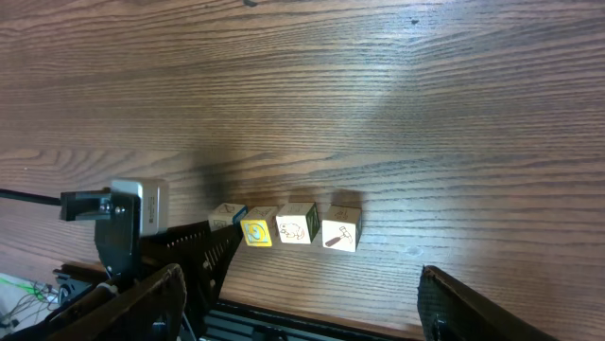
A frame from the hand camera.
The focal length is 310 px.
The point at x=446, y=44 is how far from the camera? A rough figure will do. 22 centimeters or so.
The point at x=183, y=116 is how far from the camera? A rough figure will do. 32 centimeters or so.
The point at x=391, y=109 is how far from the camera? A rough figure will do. 25 centimeters or so.
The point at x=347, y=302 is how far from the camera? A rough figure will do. 33 centimeters or so.
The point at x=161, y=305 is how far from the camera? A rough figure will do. 8 centimeters or so.
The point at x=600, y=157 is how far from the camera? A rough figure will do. 21 centimeters or so.
